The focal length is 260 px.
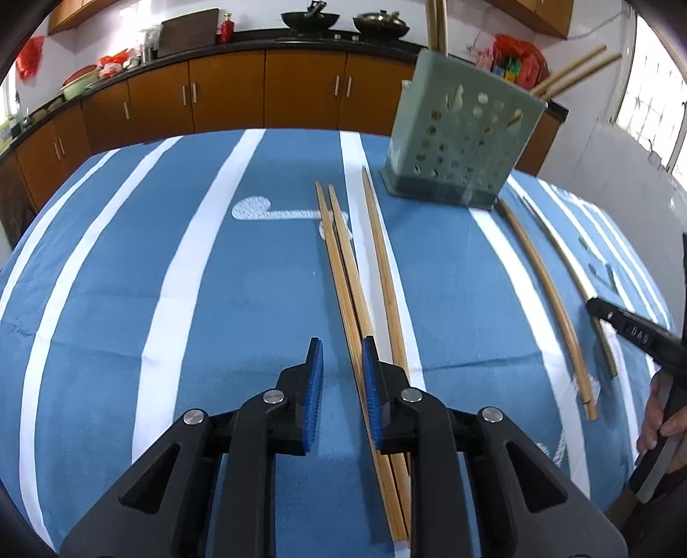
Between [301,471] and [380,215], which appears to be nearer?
[301,471]

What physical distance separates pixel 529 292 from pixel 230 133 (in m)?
0.399

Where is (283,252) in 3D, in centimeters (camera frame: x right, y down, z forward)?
(-4.0, -1.8, 17.8)

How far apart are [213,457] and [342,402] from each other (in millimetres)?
75

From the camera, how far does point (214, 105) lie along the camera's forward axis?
0.984m

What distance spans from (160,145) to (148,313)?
0.963ft

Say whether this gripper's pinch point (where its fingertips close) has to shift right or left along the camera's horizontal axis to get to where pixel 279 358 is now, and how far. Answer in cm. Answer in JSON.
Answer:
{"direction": "left", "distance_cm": 3.3}

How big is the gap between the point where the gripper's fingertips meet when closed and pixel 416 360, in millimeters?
44

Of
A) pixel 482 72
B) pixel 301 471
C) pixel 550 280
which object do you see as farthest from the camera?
pixel 550 280

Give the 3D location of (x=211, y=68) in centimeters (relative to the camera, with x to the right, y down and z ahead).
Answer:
(-61.2, -97.7, 82.6)

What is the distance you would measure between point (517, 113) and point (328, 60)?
116.5 cm

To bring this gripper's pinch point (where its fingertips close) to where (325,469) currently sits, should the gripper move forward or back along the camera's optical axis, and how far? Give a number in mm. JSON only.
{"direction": "back", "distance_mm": 32}

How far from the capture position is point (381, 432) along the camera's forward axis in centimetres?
6.6

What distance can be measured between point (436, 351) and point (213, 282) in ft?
0.470

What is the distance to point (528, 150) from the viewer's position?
1.345 meters

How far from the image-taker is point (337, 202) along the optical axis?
21.8 centimetres

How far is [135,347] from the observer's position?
117 mm

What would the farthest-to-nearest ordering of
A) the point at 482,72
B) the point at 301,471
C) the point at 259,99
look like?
the point at 259,99
the point at 482,72
the point at 301,471

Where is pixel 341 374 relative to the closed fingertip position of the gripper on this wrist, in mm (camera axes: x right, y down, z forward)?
(-1, 14, 0)

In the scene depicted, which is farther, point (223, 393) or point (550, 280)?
point (550, 280)

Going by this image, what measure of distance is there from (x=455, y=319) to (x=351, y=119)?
1329 mm

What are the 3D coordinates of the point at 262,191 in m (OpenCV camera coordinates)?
(-0.072, -0.079, 0.223)

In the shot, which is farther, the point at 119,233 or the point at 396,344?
the point at 119,233

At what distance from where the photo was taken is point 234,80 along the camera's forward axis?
2.987 ft

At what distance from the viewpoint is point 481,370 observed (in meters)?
0.139

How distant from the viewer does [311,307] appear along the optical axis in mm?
154

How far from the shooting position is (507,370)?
5.53 inches
